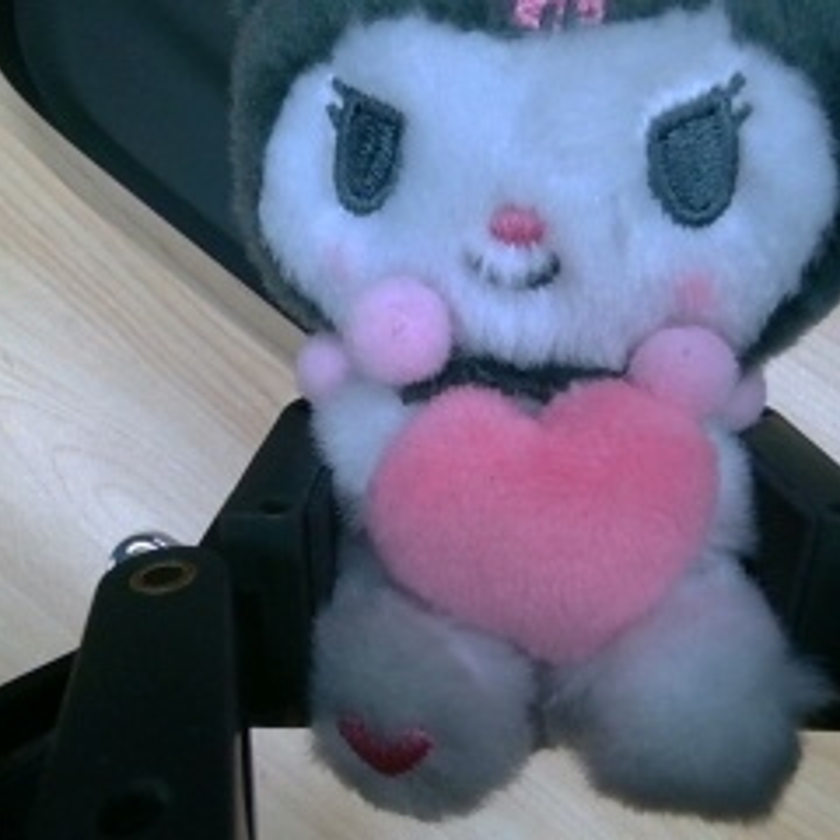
(1) So how far away from us is the small plush toy in this picture (centimetres)? Answer in JSON.
Solution: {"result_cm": 7.3}
(2) Measure the width of the pink heart seen at [537, 519] from the image. Use centimetres. Answer in JSON.
Solution: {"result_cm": 3.1}
(3) Give me the direct distance from the small plush toy seen at [568, 190] to the pink heart seen at [537, 519]. Use centimetres. Answer in JSON.
Solution: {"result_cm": 3.2}
